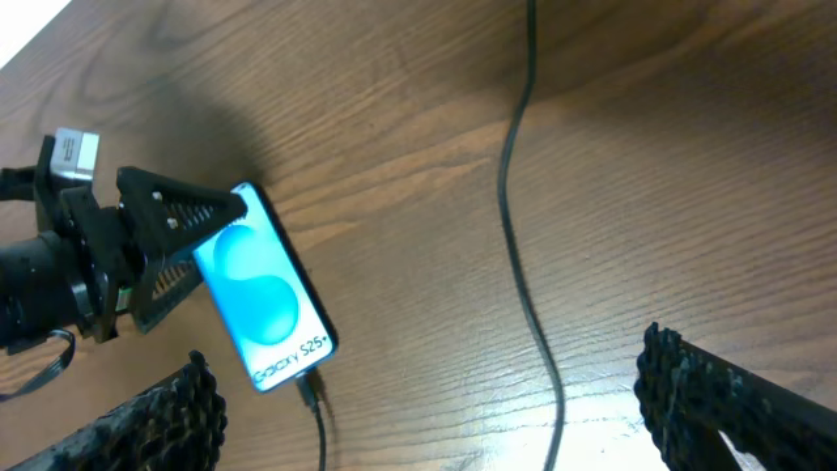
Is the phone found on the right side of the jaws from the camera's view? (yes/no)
No
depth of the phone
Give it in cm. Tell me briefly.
Approximately 33.7 cm.
